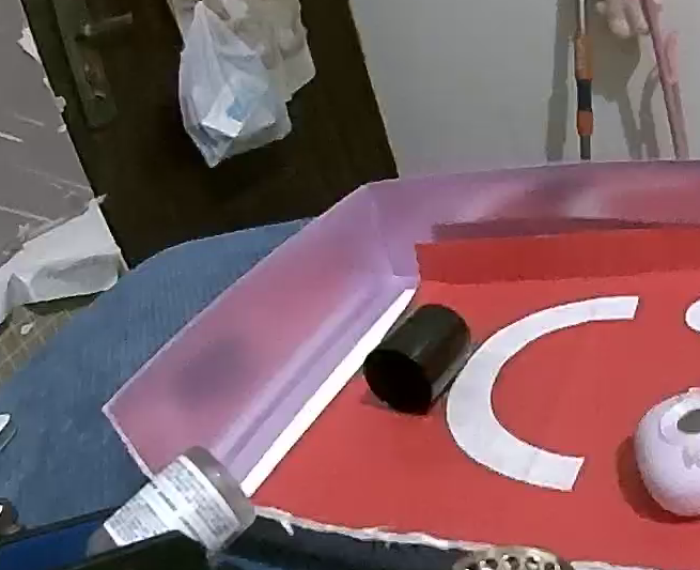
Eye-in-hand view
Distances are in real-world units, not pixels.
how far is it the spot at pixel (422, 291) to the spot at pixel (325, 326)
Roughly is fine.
64 millimetres
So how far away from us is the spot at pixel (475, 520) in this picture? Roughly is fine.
223 millimetres
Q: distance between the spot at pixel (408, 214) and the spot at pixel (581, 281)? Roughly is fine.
116 millimetres
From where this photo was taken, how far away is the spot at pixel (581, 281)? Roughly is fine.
345 millimetres
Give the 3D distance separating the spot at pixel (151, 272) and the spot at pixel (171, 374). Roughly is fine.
422 millimetres
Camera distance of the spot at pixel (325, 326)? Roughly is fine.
384 millimetres
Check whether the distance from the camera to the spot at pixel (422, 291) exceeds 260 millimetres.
yes
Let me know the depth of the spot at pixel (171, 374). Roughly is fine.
294 millimetres
